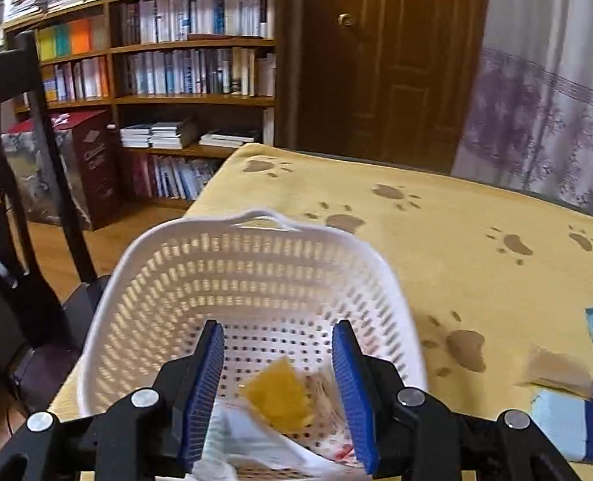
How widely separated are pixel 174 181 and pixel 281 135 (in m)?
0.601

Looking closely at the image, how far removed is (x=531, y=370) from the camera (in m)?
0.225

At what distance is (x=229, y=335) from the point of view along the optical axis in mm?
247

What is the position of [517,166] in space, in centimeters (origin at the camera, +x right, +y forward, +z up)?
(86.9, 119.3, 28.8)

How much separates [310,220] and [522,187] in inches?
47.42

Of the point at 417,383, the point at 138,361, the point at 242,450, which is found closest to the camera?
the point at 242,450

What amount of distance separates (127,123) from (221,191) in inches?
60.43

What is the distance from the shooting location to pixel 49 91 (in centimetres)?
154.5

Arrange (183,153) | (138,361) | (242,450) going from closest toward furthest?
(242,450), (138,361), (183,153)

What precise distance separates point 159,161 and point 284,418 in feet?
5.630

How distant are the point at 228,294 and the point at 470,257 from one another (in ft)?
0.843

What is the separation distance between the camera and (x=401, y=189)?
1.500ft

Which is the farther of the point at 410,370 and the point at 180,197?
the point at 180,197

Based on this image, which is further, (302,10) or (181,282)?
(302,10)

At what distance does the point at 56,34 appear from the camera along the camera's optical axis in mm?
1370

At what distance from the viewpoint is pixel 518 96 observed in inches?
42.58

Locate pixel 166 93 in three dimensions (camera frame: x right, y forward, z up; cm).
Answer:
(-60.5, 151.3, 69.7)

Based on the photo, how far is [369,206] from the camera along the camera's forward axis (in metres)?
0.408

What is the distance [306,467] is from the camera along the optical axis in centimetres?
13.4

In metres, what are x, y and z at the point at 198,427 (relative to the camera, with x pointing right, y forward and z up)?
(-0.023, 0.076, -0.045)

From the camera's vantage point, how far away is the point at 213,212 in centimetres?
36.9

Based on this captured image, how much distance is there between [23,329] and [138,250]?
0.523 meters

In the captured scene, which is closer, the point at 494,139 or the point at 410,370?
the point at 410,370
